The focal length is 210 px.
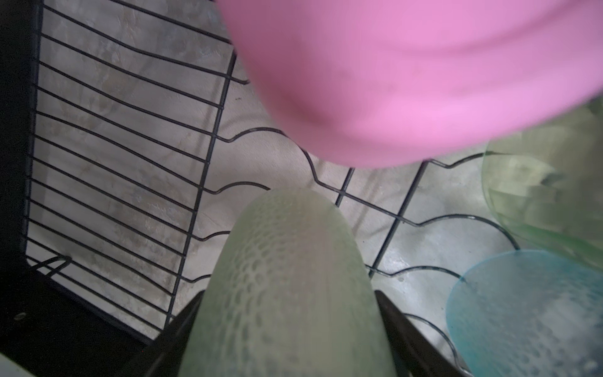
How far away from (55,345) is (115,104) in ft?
0.571

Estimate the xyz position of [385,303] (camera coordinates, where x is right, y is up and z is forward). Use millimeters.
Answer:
(37, -44, 81)

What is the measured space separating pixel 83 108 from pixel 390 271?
0.272 metres

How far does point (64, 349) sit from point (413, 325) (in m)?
0.232

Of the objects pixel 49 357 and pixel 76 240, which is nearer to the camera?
pixel 49 357

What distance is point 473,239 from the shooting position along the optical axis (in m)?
0.137

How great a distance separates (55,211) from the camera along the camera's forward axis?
0.200m

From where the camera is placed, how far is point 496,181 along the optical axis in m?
0.113

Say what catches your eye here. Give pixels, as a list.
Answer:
- dimpled yellow-green cup (286, 248)

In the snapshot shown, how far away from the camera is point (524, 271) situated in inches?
4.23

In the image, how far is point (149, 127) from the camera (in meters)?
0.165

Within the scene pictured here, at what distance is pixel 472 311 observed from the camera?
0.114m

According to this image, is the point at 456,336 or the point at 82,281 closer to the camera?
the point at 456,336

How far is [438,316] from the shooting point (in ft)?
0.487

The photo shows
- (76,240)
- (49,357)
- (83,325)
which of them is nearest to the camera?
(49,357)

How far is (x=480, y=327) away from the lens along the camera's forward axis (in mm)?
107

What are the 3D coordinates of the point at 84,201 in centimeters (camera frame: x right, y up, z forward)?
(-18.6, -1.7, 19.2)

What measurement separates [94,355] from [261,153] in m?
0.187
